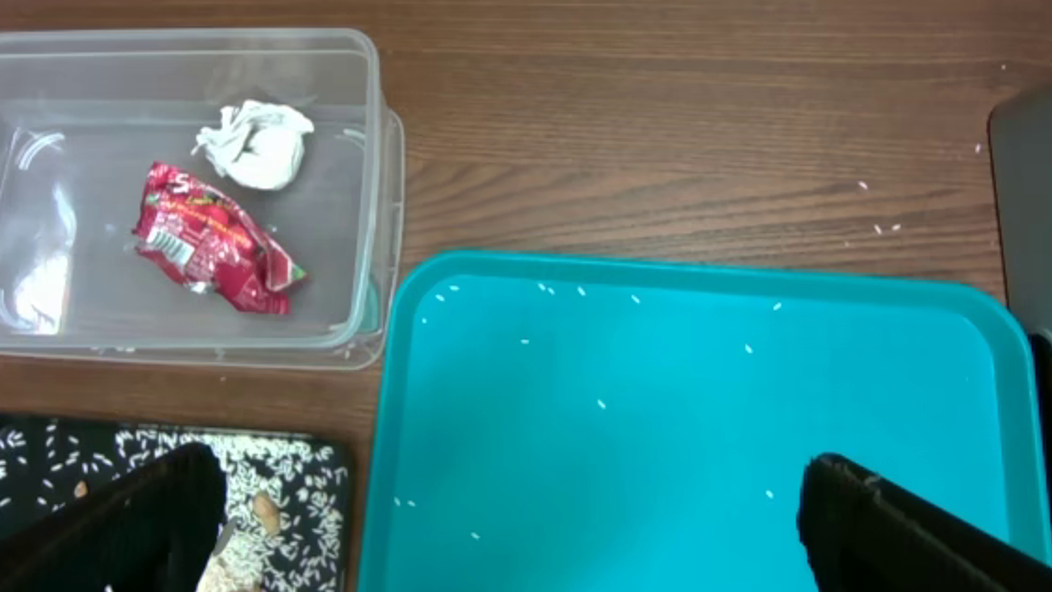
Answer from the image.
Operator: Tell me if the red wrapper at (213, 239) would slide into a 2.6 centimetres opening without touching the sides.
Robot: no
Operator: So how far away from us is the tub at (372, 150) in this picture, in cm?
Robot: About 33.6 centimetres.
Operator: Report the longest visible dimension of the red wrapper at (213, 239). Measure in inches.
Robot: Best guess, 4.5 inches.
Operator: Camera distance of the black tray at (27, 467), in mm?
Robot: 402 millimetres, roughly.
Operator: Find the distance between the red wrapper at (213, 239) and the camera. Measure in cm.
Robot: Maybe 40.9 centimetres.
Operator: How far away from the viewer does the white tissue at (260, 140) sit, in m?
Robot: I'd say 0.413 metres.
